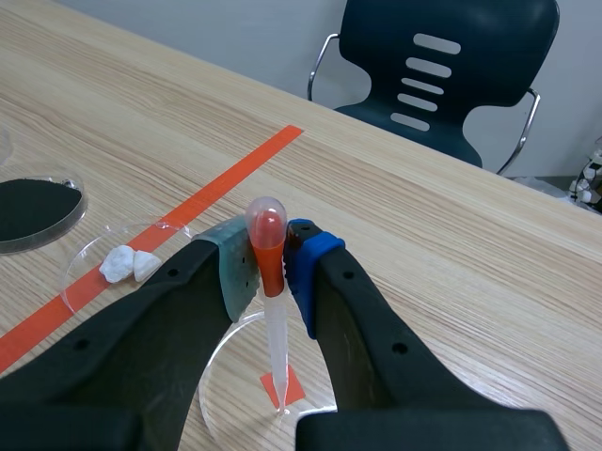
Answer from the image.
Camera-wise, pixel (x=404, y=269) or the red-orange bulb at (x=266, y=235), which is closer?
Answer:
the red-orange bulb at (x=266, y=235)
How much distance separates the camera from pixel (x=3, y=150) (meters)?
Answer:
about 0.324 metres
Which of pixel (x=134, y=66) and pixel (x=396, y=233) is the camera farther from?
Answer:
pixel (x=134, y=66)
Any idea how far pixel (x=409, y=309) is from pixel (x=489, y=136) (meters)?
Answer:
about 1.192 metres
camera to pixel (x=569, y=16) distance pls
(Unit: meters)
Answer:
about 1.028 metres
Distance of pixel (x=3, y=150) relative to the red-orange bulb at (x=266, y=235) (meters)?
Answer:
about 0.352 metres
